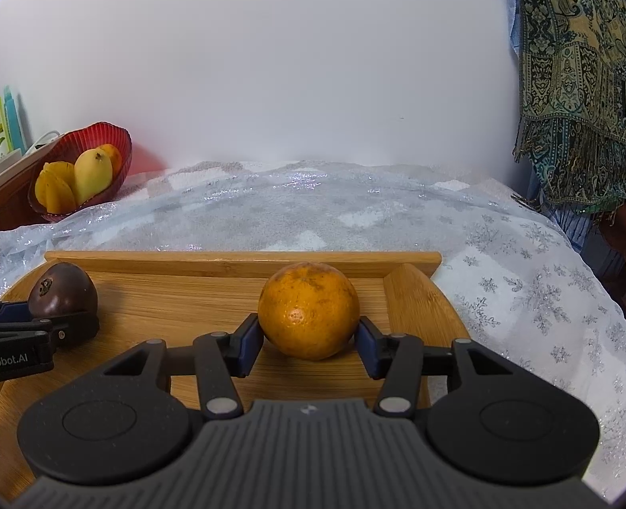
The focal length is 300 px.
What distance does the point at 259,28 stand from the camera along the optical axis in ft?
1.23

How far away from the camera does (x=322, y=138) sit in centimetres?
49.5

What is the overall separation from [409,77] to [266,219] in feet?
1.16

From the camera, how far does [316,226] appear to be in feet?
0.95

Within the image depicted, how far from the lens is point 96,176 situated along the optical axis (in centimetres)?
34.3

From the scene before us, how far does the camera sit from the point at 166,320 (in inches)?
7.27

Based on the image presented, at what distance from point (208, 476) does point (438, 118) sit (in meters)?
0.56

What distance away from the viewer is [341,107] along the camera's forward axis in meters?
0.46

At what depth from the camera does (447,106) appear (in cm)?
43.8

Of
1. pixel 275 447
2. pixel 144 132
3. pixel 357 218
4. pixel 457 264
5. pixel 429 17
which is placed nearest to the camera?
pixel 275 447

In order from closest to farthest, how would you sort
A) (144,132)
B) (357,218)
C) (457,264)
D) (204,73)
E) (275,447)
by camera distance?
(275,447)
(457,264)
(357,218)
(204,73)
(144,132)

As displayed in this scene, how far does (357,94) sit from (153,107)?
381 millimetres

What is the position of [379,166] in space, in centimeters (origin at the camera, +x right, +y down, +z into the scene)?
(11.7, -15.3, 49.2)

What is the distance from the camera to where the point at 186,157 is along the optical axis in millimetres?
520

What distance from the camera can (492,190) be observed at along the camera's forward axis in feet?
1.30

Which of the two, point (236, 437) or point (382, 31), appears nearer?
point (236, 437)

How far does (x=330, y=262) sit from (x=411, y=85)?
39.5cm

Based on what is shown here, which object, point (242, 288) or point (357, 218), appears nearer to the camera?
point (242, 288)

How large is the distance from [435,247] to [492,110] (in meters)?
0.38

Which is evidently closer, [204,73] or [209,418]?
[209,418]

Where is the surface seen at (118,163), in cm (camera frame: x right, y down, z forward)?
(-31.0, -14.3, 38.2)

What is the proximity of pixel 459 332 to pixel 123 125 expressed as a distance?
2.119 feet

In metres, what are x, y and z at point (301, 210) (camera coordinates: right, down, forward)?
(-0.012, -0.048, 0.318)
